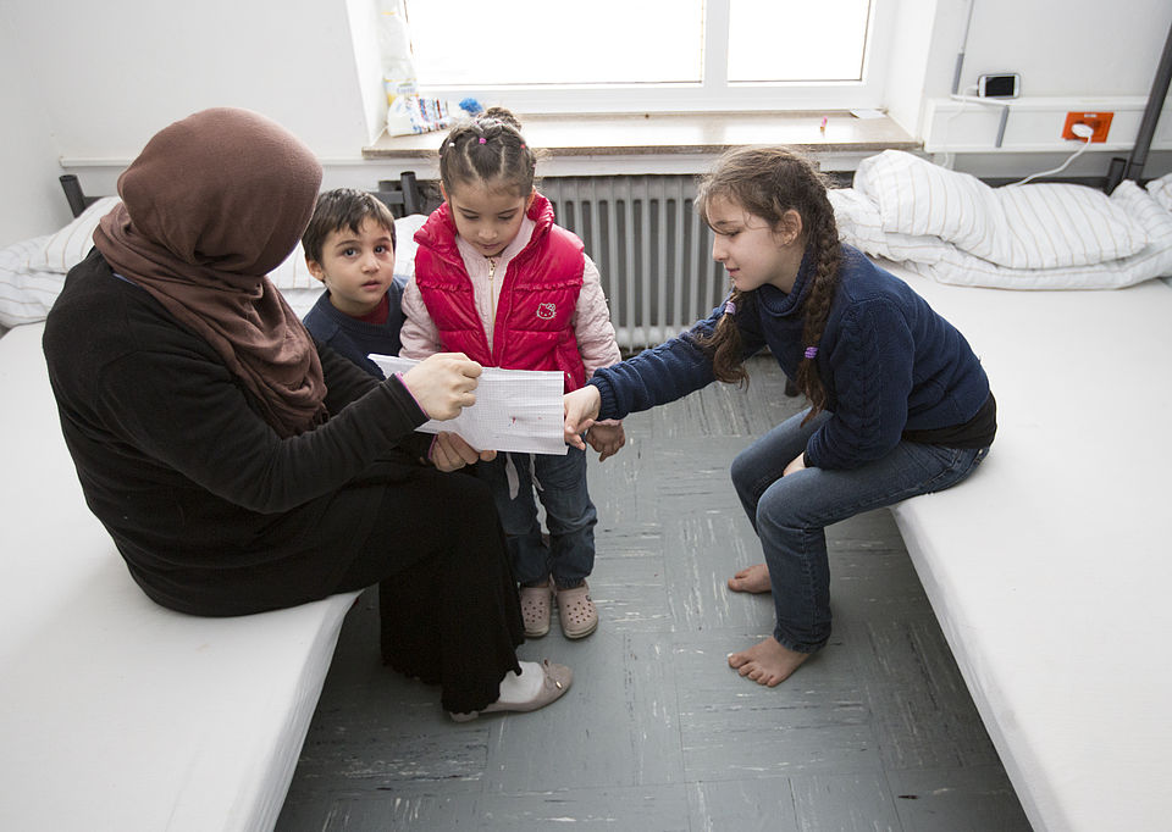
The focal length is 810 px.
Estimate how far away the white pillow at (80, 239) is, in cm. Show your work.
Opposite edges: (34, 270), (120, 198)
Actual size ≈ 31.8 cm
Size in pixels = √((120 - 34)² + (270 - 198)²) = 112 px
Distance from the camera = focal length × actual size / size in pixels = 810 × 31.8 / 112 = 230.0 cm
